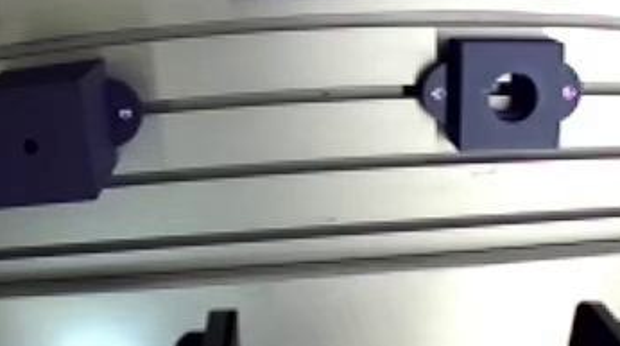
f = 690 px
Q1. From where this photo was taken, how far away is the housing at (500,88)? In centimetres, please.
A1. 47.2 centimetres or so.

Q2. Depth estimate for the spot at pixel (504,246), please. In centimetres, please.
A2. I'd estimate 51.3 centimetres.

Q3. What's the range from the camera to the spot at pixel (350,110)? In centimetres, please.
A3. Roughly 46.7 centimetres from the viewpoint.

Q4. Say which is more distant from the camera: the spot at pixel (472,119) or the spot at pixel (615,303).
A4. That's the spot at pixel (615,303).

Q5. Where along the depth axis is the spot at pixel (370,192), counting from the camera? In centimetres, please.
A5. Looks like 48.9 centimetres.

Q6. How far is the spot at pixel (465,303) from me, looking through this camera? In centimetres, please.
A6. Roughly 51.5 centimetres.

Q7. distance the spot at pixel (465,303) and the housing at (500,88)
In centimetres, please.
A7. About 16.7 centimetres, straight-line.

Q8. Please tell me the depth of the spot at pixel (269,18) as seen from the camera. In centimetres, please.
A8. Estimated at 44.7 centimetres.

